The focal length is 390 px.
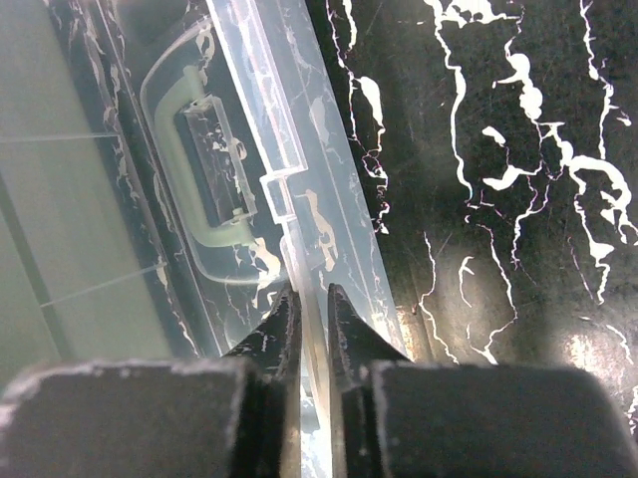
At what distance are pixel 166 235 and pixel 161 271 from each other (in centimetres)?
3.8

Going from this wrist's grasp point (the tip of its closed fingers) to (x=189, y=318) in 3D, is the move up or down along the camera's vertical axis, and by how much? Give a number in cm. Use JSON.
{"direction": "down", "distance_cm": 4.6}

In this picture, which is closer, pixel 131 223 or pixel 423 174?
pixel 423 174

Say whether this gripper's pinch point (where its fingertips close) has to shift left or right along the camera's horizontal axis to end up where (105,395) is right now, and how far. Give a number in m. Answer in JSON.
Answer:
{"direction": "left", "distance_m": 0.017}

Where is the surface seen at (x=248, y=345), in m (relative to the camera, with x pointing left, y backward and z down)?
(0.017, -0.087, 0.023)

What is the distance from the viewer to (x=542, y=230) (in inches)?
6.99

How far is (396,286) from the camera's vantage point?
0.737ft

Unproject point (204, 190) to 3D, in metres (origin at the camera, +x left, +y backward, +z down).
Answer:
(0.087, -0.287, -0.039)

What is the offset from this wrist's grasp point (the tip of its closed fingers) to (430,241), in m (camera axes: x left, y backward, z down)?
(-0.059, -0.058, -0.020)

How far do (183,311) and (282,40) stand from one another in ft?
0.791

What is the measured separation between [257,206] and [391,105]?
0.366 ft

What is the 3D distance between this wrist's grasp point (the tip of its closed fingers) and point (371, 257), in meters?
0.079

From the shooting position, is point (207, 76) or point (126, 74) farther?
point (126, 74)

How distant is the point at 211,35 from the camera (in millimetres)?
248

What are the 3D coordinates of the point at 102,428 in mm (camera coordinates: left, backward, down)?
(18, -31, 15)

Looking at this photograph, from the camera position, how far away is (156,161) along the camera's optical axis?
0.309 metres

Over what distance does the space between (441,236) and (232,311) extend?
6.94 inches

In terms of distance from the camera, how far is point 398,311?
228 mm

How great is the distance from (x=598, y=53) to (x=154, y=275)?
0.342 meters

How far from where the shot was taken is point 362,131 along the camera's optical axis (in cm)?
21.1

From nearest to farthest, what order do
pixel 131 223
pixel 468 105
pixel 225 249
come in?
pixel 468 105
pixel 225 249
pixel 131 223

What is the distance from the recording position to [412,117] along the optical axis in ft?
0.642

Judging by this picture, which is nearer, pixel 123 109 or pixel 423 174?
pixel 423 174

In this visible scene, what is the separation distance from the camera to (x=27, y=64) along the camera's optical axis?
0.332 metres

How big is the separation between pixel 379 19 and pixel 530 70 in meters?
0.076

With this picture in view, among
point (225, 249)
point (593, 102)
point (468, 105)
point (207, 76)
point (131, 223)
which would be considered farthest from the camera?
point (131, 223)

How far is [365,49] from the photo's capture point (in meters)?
0.199
